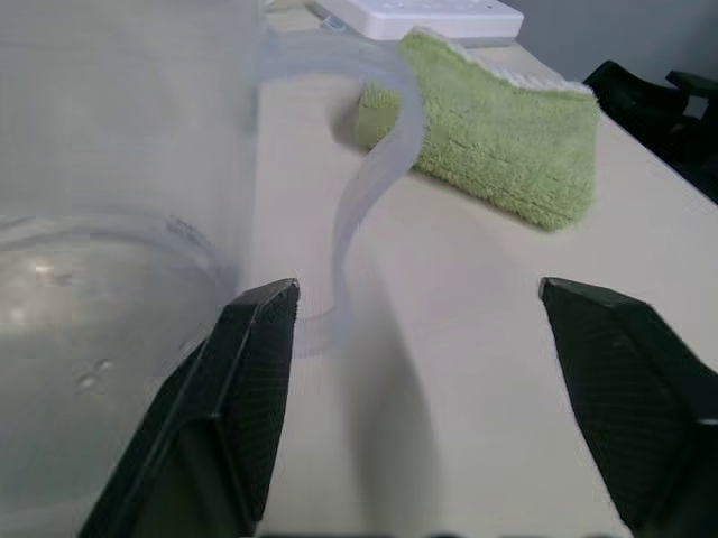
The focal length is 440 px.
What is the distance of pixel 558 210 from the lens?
213 millimetres

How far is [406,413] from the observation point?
0.13 m

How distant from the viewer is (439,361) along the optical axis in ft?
0.49

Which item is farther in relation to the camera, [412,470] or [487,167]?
[487,167]

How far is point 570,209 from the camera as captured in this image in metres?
0.21

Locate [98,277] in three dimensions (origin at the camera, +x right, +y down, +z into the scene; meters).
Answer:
(-0.081, 0.003, 0.138)

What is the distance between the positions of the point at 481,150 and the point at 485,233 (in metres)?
0.04

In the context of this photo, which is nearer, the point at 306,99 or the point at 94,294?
the point at 94,294

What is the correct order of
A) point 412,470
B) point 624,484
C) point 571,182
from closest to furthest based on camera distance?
point 624,484, point 412,470, point 571,182

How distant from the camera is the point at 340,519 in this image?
109 millimetres

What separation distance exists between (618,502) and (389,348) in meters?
0.09

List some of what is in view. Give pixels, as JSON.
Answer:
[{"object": "clear cup", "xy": [113, 225]}]

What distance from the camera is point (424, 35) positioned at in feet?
0.82

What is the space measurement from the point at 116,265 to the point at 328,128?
0.466 ft

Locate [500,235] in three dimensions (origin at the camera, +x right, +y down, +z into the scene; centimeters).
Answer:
(7.1, -1.6, 21.1)

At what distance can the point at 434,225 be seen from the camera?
20.4 cm

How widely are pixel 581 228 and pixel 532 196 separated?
0.04m

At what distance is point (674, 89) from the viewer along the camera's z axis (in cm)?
80.4
